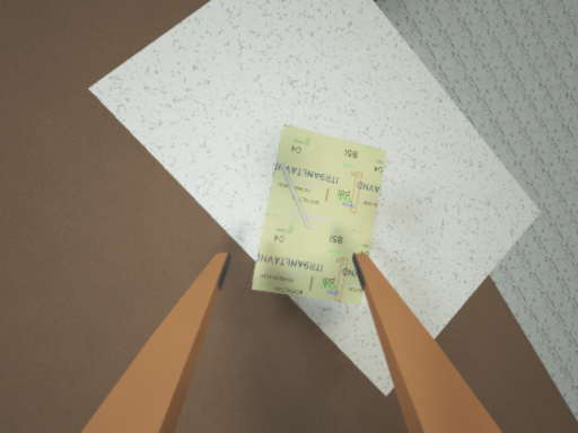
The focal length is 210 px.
Measured along the approach axis, the fingertips are short of the point at (286, 224) by 8.1 centimetres.
Between the point at (119, 43) and the driver bit at (295, 195), my fingertips are closest to the driver bit at (295, 195).
The fingertips lie closer to one of the book at (330, 211) and the point at (23, 86): the book at (330, 211).
To line the gripper up with the point at (286, 224), it needs to move 0.6 centimetres left.
